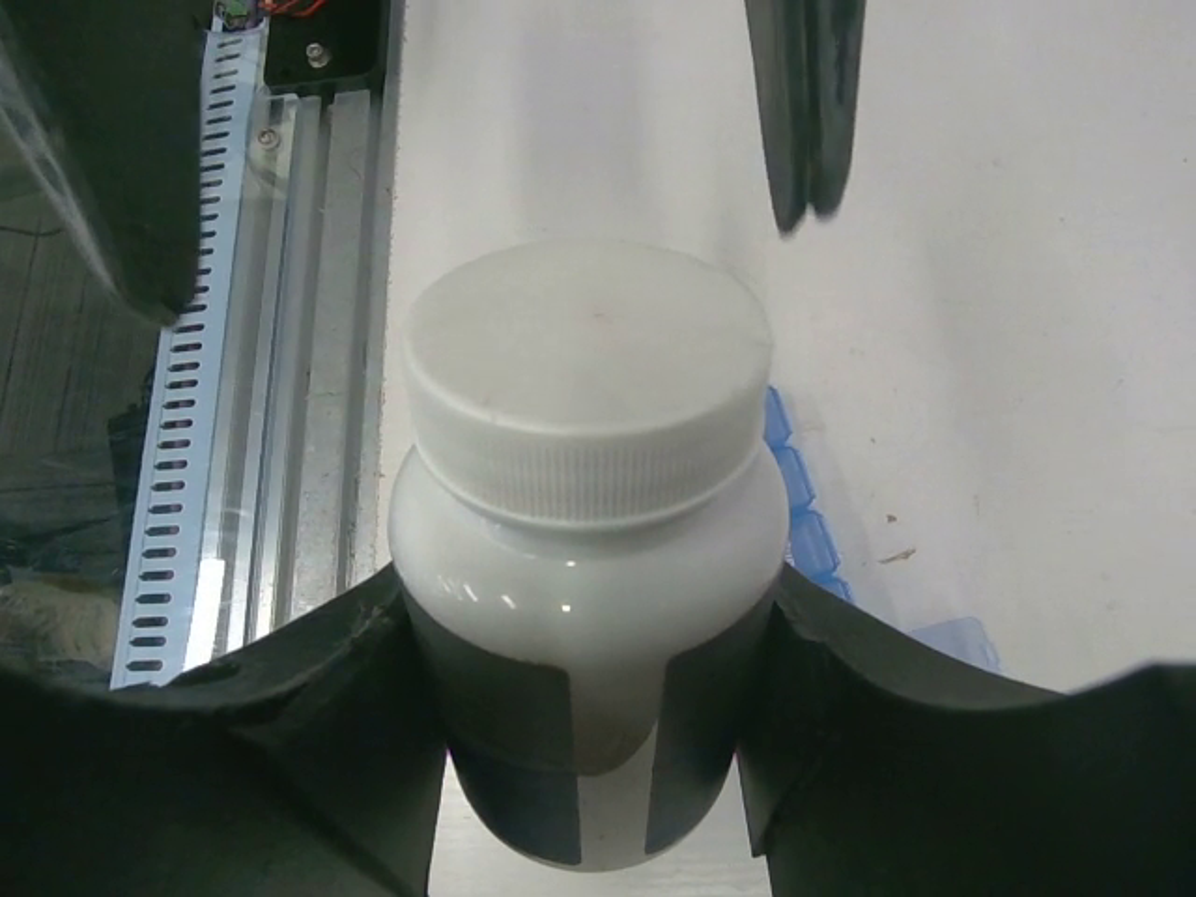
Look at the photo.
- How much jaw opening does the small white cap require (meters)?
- 0.035 m.
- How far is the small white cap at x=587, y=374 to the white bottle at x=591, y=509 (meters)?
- 0.013 m.
